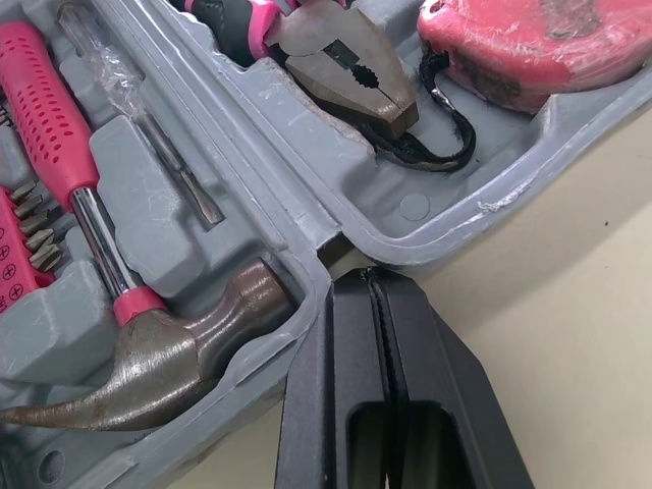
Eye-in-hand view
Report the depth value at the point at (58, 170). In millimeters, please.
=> 126 millimeters, roughly.
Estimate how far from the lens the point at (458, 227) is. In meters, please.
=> Maybe 0.08 meters.
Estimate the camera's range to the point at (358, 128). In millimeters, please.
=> The depth is 107 millimeters.
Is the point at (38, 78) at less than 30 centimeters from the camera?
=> yes
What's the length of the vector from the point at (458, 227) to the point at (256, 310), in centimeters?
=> Just about 5 centimeters.
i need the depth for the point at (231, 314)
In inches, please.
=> 4 inches.
